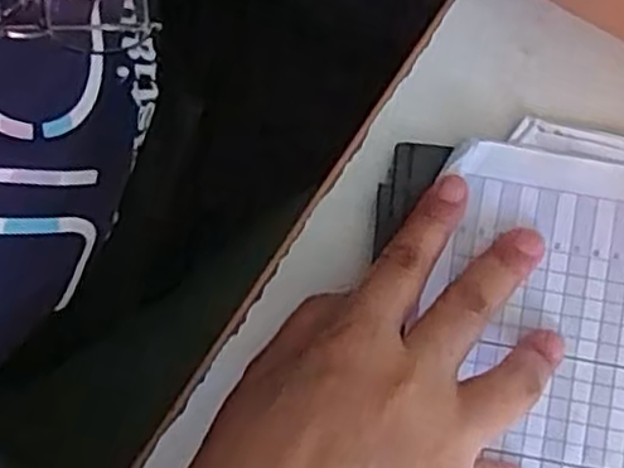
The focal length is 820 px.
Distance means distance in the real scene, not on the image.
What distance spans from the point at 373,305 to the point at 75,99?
0.14 meters

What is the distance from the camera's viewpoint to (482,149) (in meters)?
0.32

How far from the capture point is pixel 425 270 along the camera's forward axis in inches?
11.88

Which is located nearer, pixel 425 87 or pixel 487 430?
pixel 487 430

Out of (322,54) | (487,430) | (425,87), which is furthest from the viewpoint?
(322,54)

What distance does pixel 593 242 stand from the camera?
12.86 inches

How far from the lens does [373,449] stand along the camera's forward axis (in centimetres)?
26.1

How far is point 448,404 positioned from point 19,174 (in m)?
0.17

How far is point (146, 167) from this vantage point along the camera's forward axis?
1.484 feet

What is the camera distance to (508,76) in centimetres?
34.0

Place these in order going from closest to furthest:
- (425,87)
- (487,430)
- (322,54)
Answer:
(487,430) < (425,87) < (322,54)

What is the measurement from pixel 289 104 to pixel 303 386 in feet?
0.78

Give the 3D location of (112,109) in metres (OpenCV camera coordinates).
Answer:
(-0.082, -0.052, 0.335)

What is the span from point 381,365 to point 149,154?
22.8 centimetres

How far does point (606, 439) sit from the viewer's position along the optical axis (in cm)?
32.4

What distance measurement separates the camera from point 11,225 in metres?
0.29

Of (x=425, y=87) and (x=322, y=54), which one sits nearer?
(x=425, y=87)

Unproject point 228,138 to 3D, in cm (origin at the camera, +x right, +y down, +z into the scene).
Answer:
(-4.8, -5.6, 46.7)

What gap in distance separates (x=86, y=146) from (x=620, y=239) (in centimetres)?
21.4

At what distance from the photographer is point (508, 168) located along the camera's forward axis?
32.7 centimetres

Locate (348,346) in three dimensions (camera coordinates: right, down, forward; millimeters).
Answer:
(12, 36, 272)
